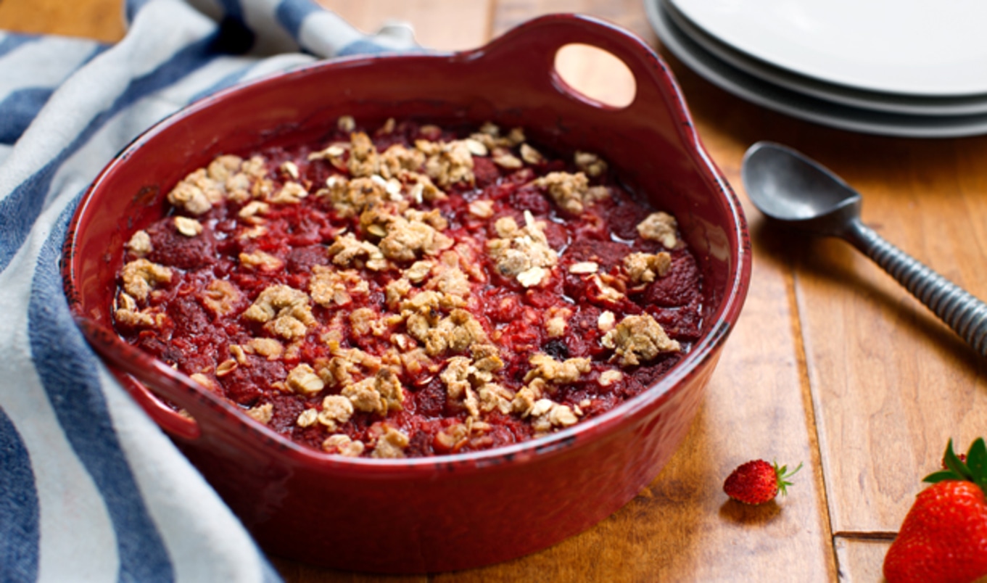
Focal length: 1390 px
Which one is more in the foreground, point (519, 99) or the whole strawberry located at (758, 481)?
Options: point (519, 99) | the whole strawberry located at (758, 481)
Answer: the whole strawberry located at (758, 481)
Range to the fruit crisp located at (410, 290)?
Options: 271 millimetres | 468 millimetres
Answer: 468 millimetres
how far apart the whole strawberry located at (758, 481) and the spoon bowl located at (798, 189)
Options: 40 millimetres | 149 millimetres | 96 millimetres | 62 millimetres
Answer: 149 millimetres
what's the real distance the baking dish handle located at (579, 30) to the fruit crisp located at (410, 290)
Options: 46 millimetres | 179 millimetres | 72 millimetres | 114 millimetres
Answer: 114 millimetres
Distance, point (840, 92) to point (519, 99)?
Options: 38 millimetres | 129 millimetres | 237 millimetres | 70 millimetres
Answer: 129 millimetres
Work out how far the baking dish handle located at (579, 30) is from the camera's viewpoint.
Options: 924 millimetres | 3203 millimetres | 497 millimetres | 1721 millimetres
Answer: 497 millimetres
